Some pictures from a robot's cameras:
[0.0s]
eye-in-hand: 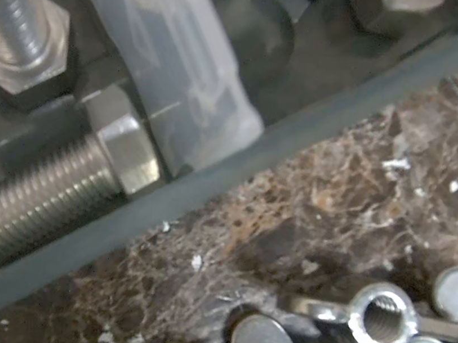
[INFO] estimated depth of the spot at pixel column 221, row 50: 5 cm.
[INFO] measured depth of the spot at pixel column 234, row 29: 12 cm.
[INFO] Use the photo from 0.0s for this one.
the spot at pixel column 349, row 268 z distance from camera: 12 cm.
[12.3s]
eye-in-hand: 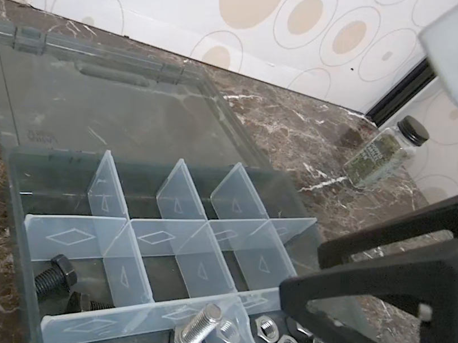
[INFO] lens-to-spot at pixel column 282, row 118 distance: 65 cm.
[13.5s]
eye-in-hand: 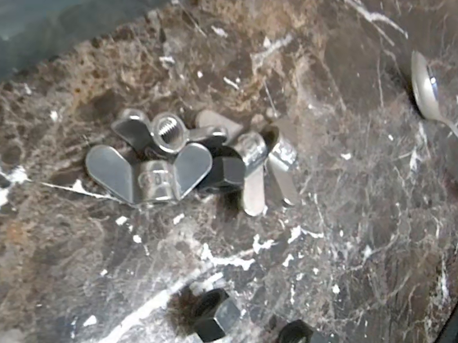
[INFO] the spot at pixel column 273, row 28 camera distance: 25 cm.
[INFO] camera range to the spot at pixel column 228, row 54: 22 cm.
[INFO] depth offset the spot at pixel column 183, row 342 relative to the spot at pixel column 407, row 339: -11 cm.
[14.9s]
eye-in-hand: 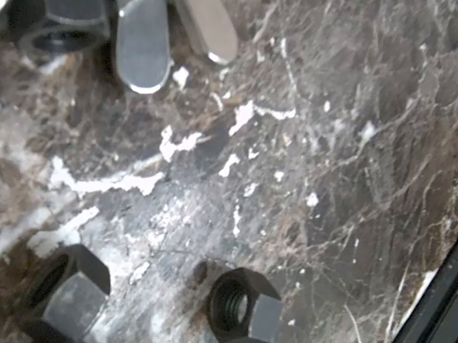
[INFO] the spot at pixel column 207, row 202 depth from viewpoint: 12 cm.
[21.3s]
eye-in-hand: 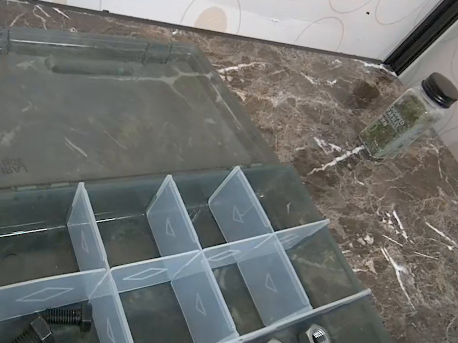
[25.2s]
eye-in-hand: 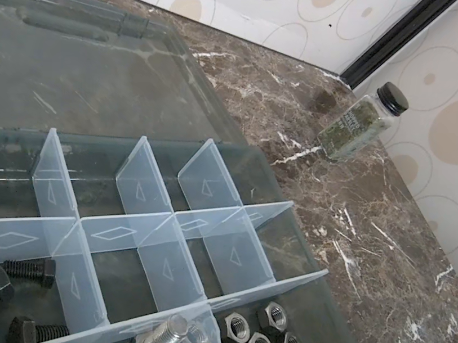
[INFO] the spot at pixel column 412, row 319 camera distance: 51 cm.
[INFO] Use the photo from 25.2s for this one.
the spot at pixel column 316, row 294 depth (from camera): 35 cm.
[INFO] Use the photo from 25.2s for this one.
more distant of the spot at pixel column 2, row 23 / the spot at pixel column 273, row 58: The spot at pixel column 273, row 58.
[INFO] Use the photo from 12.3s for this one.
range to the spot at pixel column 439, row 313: 14 cm.
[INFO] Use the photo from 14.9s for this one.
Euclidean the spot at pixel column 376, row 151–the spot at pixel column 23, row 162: 14 cm.
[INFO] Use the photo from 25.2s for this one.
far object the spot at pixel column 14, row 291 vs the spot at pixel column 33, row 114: The spot at pixel column 33, row 114.
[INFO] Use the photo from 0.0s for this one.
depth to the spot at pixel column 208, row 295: 11 cm.
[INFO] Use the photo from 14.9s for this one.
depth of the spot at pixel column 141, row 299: 11 cm.
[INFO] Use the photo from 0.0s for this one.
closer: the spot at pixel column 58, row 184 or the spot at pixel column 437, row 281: The spot at pixel column 58, row 184.
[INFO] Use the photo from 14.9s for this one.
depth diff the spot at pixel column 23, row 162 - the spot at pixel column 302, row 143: -6 cm.
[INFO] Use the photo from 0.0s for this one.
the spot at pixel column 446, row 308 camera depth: 11 cm.
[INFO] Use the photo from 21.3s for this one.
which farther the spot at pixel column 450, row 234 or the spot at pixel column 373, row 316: The spot at pixel column 450, row 234.
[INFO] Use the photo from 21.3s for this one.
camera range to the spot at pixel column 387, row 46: 83 cm.
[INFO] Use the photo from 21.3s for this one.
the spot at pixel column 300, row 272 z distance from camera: 39 cm.
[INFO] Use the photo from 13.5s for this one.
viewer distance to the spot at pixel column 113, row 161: 15 cm.
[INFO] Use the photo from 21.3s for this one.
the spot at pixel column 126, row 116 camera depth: 39 cm.
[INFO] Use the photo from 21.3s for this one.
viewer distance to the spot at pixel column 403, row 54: 84 cm.
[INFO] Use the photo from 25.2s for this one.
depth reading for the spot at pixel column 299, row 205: 49 cm.
